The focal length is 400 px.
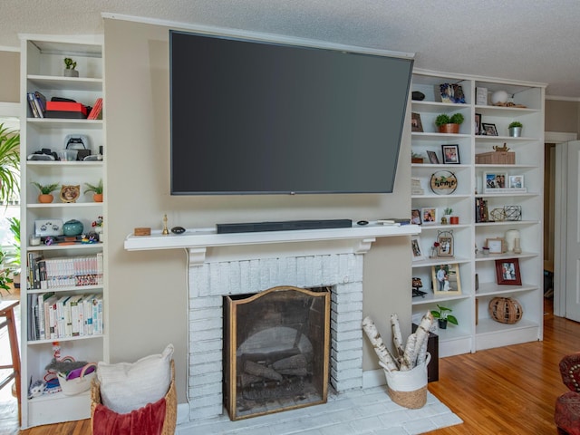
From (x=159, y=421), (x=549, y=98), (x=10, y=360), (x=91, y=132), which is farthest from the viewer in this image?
(x=549, y=98)

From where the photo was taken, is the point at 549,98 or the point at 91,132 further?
the point at 549,98

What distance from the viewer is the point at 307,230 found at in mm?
2379

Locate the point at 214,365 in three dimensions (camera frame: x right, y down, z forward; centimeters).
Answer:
(-46, 90, 245)

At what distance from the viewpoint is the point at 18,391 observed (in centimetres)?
247

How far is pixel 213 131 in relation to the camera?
212 cm

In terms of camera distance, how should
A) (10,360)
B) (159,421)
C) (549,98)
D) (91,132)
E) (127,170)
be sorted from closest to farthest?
(159,421) → (127,170) → (91,132) → (10,360) → (549,98)

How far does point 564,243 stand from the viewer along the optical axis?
170 inches

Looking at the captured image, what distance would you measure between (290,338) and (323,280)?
43cm

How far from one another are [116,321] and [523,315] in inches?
144

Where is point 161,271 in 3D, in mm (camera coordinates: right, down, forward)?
(-751, 316, 2365)

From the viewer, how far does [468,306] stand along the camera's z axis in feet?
11.6

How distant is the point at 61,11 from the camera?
2129mm

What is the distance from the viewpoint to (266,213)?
2541mm

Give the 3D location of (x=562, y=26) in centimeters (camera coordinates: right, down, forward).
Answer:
(161, -113, 238)

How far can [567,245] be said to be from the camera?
4.29 metres

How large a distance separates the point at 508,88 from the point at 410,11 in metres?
2.10

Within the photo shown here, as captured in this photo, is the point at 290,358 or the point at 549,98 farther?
the point at 549,98

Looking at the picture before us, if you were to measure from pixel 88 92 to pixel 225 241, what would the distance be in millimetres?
1490

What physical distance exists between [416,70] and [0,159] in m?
3.65

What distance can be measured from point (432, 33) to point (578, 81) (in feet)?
6.61

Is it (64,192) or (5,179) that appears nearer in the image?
(64,192)

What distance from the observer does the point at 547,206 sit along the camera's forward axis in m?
5.24
